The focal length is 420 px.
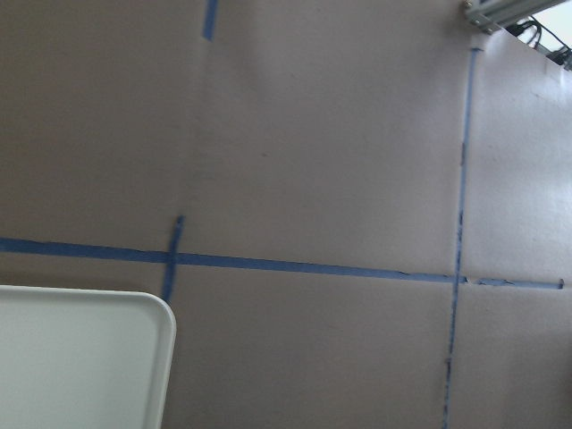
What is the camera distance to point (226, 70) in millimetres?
398

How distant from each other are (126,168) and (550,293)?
712 millimetres

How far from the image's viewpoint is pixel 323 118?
45.8 cm

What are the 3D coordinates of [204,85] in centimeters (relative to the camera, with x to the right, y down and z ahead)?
(-7.6, -12.2, 38.5)

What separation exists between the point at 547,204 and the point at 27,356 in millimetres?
770

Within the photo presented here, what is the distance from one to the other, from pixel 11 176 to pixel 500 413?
0.699m

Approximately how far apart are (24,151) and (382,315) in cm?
40.1

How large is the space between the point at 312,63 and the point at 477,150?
1.000 feet

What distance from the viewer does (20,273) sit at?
305 millimetres

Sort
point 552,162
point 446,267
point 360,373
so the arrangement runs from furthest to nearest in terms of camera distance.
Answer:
point 552,162
point 446,267
point 360,373

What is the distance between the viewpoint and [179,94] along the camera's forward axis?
0.373 m

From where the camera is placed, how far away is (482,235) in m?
0.610

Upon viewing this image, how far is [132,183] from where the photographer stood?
0.349m

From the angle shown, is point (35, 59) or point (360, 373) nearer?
point (35, 59)

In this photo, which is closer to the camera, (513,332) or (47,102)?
(47,102)

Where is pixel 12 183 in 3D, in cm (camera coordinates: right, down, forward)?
(-20.1, -2.4, 30.4)

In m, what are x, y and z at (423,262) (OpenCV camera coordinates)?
(0.178, 0.059, 0.540)

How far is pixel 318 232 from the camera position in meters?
0.452

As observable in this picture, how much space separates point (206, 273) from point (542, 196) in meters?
0.607

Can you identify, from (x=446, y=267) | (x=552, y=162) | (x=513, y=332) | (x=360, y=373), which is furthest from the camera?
(x=552, y=162)

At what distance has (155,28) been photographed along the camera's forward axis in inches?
14.27

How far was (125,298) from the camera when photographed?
1.115 ft

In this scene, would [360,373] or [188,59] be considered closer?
[188,59]
